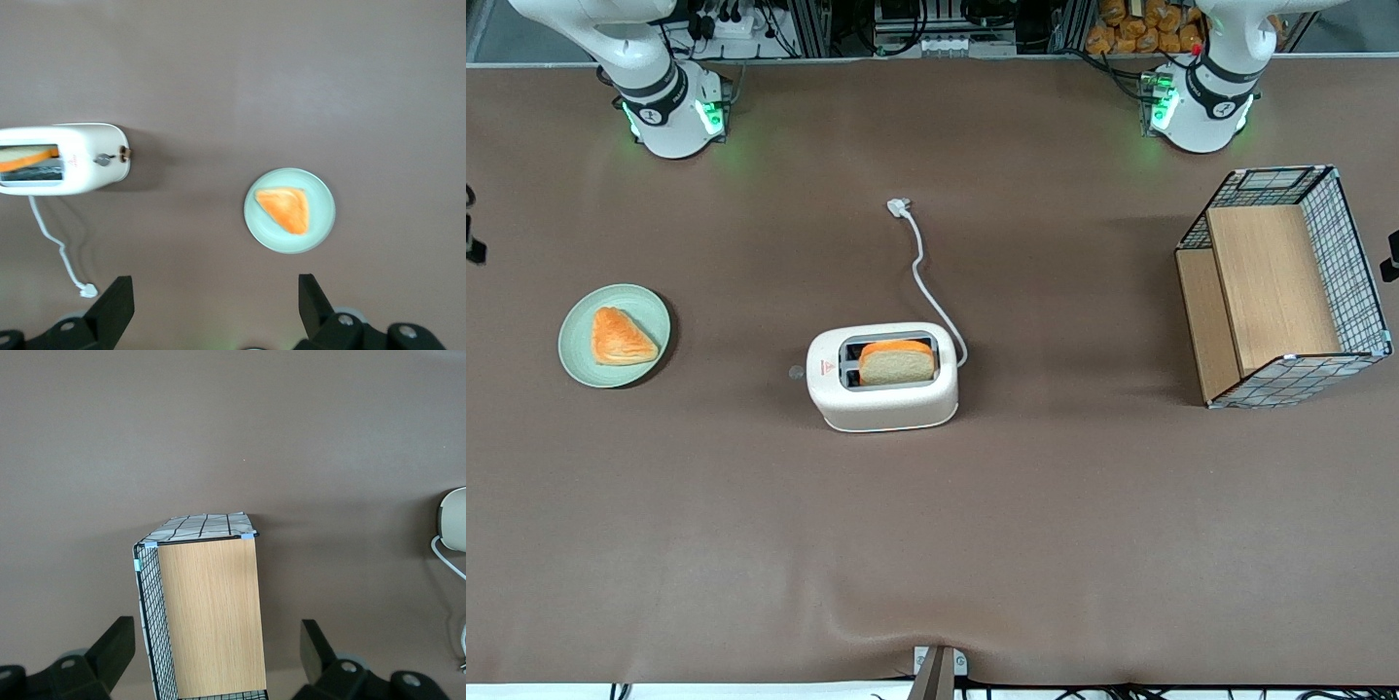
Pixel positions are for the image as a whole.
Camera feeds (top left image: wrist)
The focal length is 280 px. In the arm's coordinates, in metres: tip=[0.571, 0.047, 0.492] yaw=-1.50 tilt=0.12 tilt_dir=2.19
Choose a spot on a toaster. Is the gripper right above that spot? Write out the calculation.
Toaster: pixel (88, 171)
Spot straight below the gripper: (256, 157)
Offset right in the image: about -0.300 m
Offset up in the image: about -0.005 m
Image right, in the arm's axes = (cos(yaw), sin(yaw)) = (cos(-1.50), sin(-1.50)) = (0.071, -0.997)
Image up, in the arm's axes = (-sin(yaw), cos(yaw)) = (0.997, 0.071)
Move = offset right * image right + offset up * image up = -0.300 * (0.071, -0.997) + (-0.005) * (0.997, 0.071) = (-0.026, 0.299) m
New position = tip + move = (0.571, 0.047) + (-0.026, 0.299) = (0.545, 0.346) m
Distance to move = sqrt((-0.026)^2 + 0.299^2) = 0.300 m
Lined up (within 0.02 m)? 0.300 >= 0.02, so no
